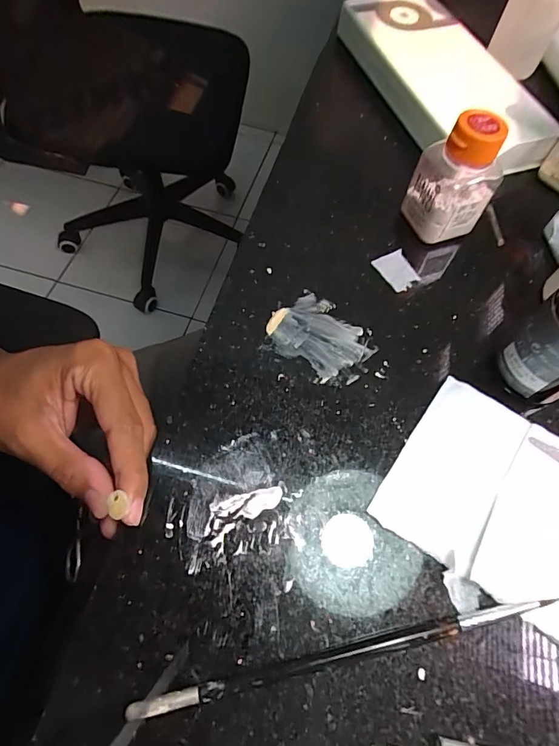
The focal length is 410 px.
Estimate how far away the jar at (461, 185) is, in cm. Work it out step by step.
Opposite edges: (496, 114), (420, 241)
True span ~ 9.5 cm
Span in the image = sqrt((496 - 420)**2 + (241 - 114)**2) = 148 px
Distance = focal length * true span / span in the image = 410 * 9.5 / 148 = 26.3 cm
